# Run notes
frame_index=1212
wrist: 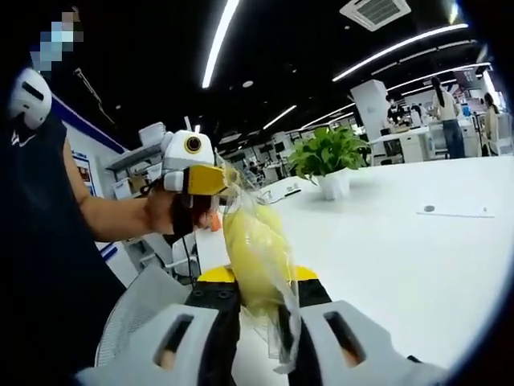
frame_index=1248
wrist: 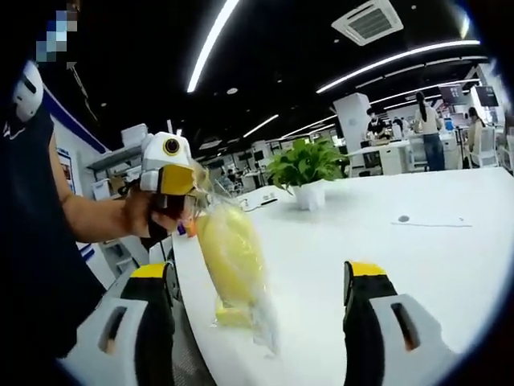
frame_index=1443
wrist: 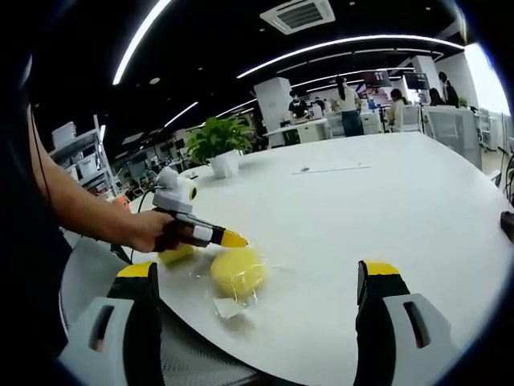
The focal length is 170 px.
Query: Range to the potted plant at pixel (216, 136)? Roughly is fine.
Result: Around 0.8 m
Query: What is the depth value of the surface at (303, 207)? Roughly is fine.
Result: Around 0.4 m
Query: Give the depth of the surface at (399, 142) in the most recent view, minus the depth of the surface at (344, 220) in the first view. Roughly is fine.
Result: 0.1 m
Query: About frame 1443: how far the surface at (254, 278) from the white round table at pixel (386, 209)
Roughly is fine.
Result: Around 0.3 m
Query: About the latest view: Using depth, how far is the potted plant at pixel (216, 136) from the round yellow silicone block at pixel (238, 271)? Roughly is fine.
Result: Around 0.7 m
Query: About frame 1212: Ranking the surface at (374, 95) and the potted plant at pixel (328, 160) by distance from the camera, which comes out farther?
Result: The surface at (374, 95)
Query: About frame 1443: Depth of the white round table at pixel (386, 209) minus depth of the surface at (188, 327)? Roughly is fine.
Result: Around 0.1 m
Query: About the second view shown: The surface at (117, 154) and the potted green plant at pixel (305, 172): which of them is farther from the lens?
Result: The surface at (117, 154)
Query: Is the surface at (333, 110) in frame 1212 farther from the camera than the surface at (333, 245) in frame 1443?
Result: Yes
